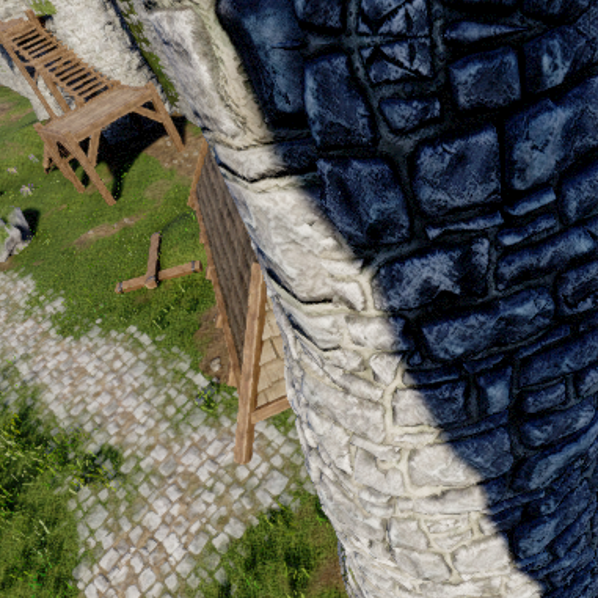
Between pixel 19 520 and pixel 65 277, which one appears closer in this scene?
pixel 19 520

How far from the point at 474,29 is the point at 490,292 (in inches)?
50.5

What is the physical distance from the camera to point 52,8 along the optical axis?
71.4 feet

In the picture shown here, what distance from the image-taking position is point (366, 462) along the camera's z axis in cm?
364

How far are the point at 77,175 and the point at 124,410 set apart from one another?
15.7m

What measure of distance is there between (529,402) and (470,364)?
610mm

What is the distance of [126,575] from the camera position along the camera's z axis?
9.70 m

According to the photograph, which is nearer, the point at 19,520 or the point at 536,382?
the point at 536,382

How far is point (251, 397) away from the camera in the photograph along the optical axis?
5541mm

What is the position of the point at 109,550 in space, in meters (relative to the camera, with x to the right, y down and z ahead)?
(-3.69, 4.90, 10.18)

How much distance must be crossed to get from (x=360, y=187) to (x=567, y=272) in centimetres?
134

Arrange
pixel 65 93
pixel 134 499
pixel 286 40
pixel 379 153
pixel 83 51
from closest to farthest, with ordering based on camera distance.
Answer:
pixel 286 40
pixel 379 153
pixel 134 499
pixel 83 51
pixel 65 93

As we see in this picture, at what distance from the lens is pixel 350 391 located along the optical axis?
319 cm

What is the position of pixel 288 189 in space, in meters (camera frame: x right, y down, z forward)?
(-0.05, -0.51, 2.29)

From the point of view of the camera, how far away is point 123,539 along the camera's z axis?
10.2 metres

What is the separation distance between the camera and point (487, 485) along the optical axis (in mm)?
3617

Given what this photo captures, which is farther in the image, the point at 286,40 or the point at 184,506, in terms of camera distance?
the point at 184,506

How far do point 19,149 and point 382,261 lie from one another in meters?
31.5

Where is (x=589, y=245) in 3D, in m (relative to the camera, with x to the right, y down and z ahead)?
(1.52, -0.28, 2.56)

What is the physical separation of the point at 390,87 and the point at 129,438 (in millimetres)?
11735

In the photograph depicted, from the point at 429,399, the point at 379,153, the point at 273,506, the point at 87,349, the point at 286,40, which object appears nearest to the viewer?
the point at 286,40

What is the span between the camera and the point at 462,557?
3986 mm

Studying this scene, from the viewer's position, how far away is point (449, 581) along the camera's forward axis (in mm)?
4332
